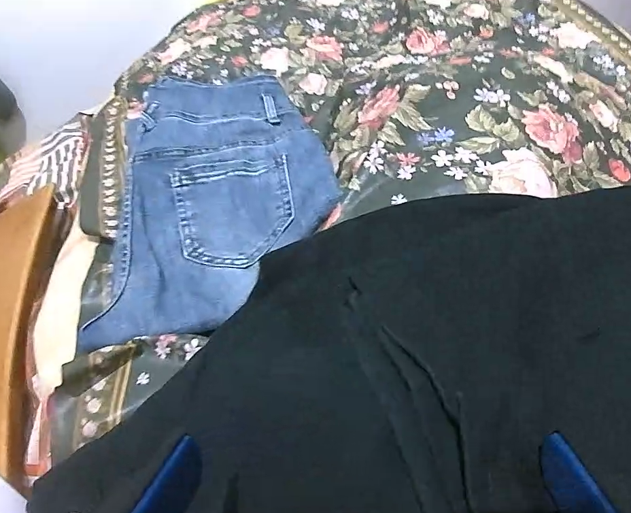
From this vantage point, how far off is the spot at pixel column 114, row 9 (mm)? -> 1074mm
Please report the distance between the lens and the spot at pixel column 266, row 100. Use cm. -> 46.3cm
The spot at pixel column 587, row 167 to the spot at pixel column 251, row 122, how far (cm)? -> 34.0cm
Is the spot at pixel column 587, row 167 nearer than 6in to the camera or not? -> no
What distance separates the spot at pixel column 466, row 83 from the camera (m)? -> 0.300m
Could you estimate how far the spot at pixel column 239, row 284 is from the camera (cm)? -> 33.4cm
